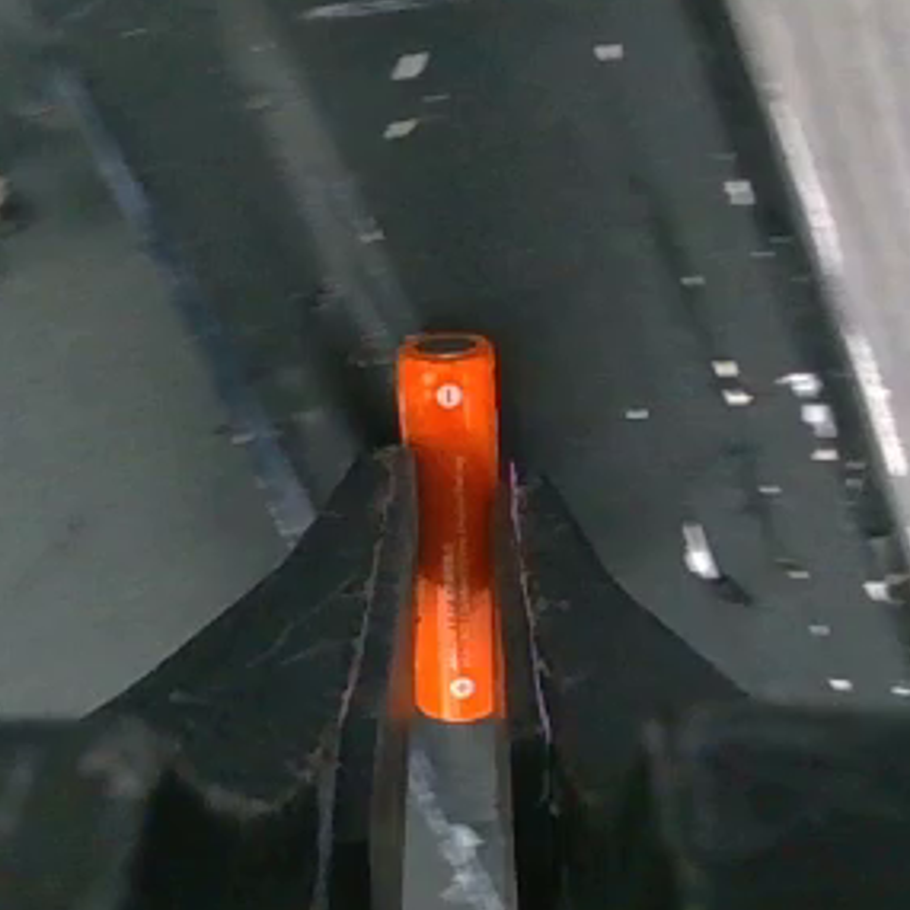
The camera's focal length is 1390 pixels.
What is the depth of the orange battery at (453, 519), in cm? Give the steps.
Physical size ≈ 4.1 cm
Opposite edges: (444, 338), (464, 721)
Apparent size = √((464 − 444)² + (721 − 338)²) = 384 px
Distance = focal length × physical size / apparent size = 1390 × 4.1 / 384 = 14.8 cm
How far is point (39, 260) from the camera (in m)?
0.140
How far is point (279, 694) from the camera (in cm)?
8.3
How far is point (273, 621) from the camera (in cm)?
9.7
